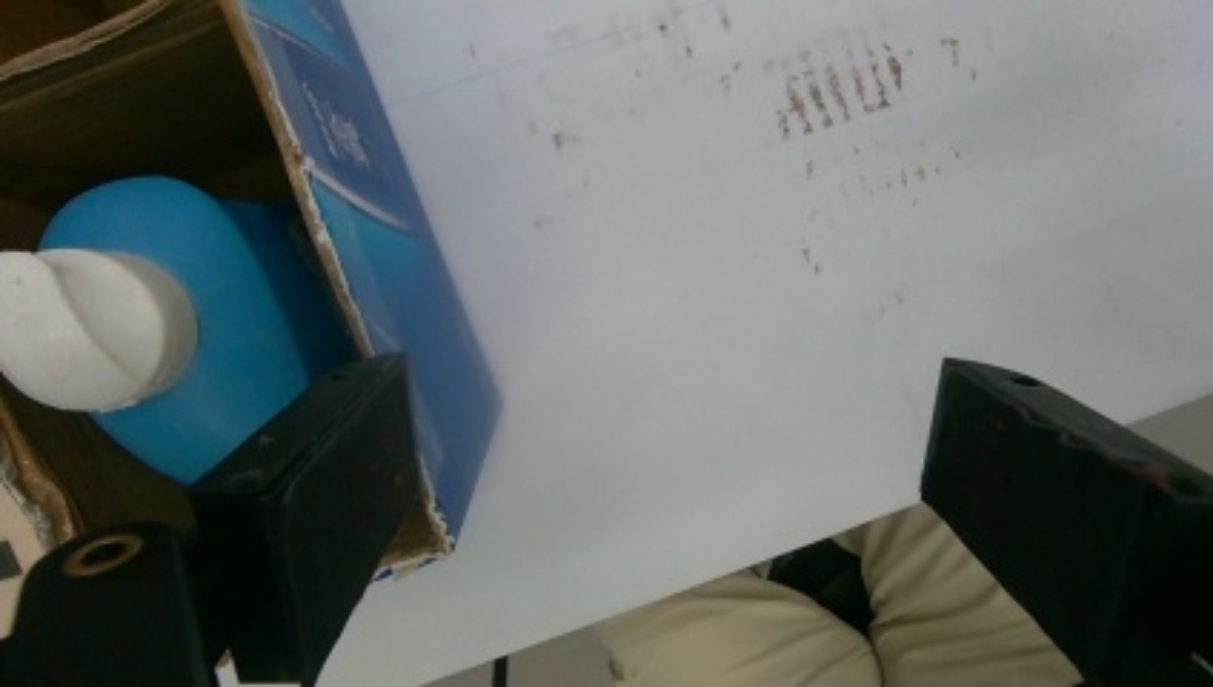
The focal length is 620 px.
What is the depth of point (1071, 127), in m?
0.34
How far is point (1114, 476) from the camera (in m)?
0.06
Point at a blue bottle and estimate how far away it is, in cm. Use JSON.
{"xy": [215, 344], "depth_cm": 14.6}
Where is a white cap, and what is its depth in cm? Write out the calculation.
Pixel: (92, 330)
Opposite edges: (98, 250), (98, 410)
Span in the image = 410 - 250 = 160 px
Real span ~ 3.3 cm
Distance from the camera = focal length * real span / span in the image = 620 * 3.3 / 160 = 12.8 cm
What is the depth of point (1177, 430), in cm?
39.1
